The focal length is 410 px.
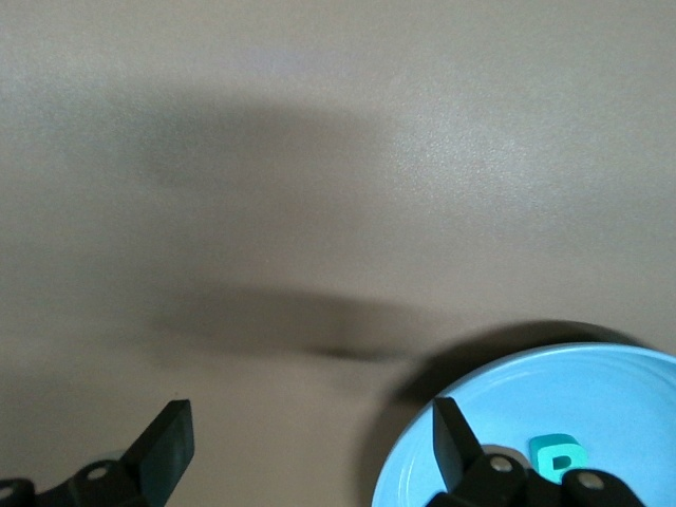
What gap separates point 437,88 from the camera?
0.578 feet

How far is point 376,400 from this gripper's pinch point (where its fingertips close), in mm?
60

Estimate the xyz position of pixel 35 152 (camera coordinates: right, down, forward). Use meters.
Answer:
(-0.139, -0.047, 0.184)

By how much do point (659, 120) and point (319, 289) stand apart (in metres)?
0.170

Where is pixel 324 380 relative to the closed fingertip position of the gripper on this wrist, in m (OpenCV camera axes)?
(0.003, 0.005, 0.047)

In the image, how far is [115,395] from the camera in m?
0.214

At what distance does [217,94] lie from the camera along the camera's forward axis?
0.177 metres

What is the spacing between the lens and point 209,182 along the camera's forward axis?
0.613 feet

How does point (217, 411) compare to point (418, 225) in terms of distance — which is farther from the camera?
point (217, 411)

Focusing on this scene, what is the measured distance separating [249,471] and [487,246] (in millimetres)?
176

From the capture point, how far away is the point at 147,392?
0.214 metres

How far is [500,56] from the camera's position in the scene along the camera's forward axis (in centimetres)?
17.3

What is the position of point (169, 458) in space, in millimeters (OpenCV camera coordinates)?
(-54, 64, 128)

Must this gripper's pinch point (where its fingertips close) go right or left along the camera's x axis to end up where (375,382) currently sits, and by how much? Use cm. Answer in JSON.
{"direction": "right", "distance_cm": 2.9}

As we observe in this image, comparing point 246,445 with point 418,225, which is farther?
point 246,445

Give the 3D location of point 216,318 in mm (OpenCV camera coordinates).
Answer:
(-62, 32, 203)

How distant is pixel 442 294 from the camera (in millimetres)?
199

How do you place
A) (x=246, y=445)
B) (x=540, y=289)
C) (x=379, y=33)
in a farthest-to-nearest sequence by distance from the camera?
1. (x=246, y=445)
2. (x=540, y=289)
3. (x=379, y=33)

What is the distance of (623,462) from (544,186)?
157 millimetres

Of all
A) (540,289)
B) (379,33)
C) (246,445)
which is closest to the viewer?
(379,33)

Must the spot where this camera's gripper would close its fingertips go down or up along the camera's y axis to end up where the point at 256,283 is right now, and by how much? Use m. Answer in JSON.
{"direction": "up", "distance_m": 0.046}

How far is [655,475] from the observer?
0.219 m

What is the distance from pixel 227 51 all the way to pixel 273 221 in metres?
0.075

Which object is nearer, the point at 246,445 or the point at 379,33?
the point at 379,33

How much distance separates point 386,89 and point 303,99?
0.036 meters

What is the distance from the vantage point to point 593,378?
0.204 meters

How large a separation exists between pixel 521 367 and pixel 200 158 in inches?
7.10
